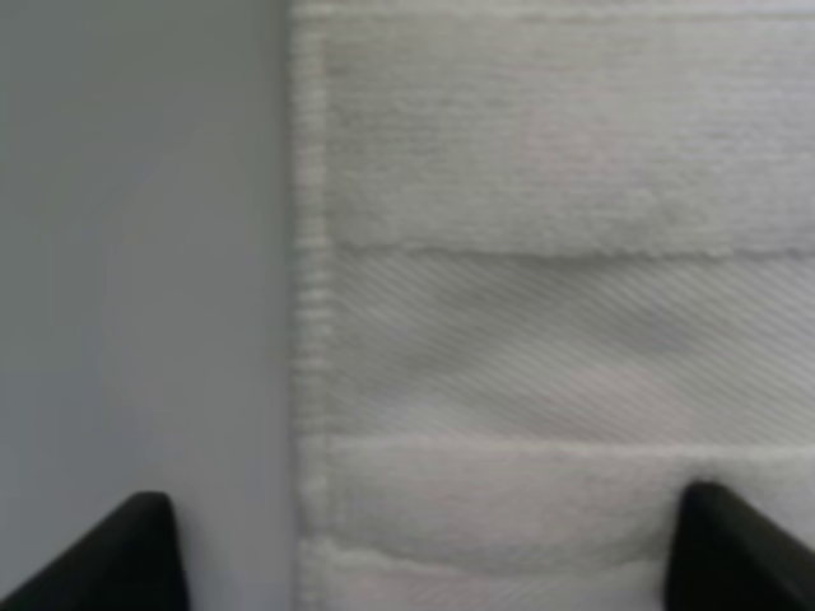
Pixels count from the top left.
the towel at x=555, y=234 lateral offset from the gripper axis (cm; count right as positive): 1.6
